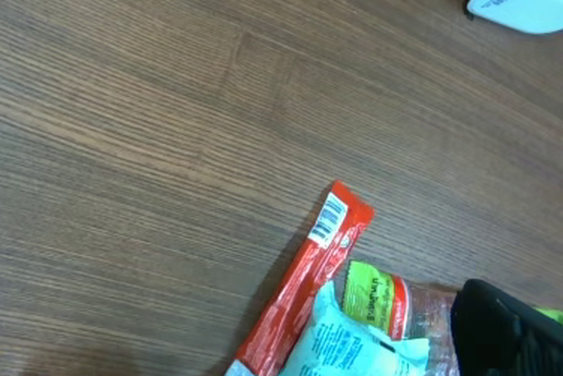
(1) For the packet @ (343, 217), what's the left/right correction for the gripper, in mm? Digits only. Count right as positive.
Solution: +83
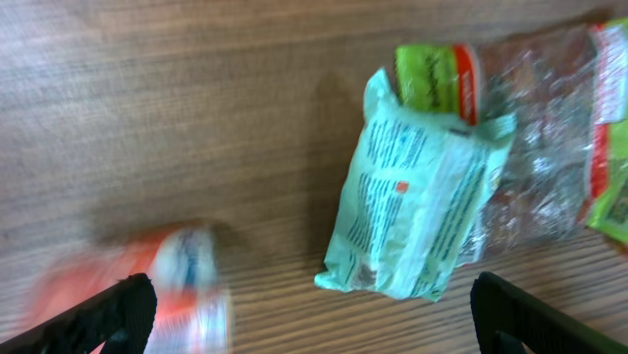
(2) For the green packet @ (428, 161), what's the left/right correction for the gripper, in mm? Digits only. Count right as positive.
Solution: +53
